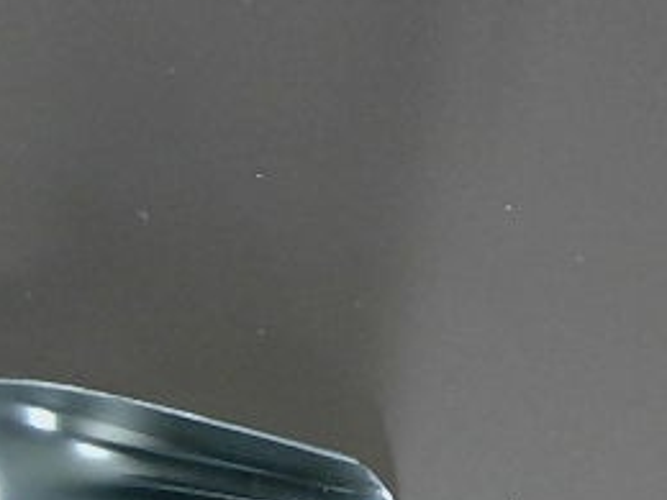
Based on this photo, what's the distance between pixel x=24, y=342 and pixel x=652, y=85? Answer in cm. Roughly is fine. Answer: Close to 19 centimeters.
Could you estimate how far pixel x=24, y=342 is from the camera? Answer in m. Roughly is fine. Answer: Estimated at 0.35 meters.
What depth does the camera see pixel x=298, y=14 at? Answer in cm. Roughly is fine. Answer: 34 centimeters from the camera.
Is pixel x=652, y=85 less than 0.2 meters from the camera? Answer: no
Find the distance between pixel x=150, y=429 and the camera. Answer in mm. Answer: It's 323 millimeters away.
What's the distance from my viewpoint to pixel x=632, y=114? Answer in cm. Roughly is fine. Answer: It's about 32 centimeters away.
